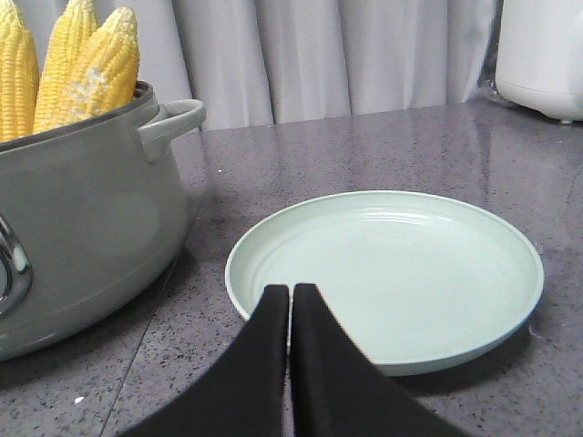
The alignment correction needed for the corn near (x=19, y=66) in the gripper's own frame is 22.4 centimeters left and 4.3 centimeters up.
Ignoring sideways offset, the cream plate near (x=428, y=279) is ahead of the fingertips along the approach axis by 16.3 centimeters.
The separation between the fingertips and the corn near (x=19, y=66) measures 37.6 centimeters.
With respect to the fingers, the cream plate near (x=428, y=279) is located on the right.
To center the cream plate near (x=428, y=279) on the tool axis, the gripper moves 9.3 centimeters right and 8.4 centimeters down.
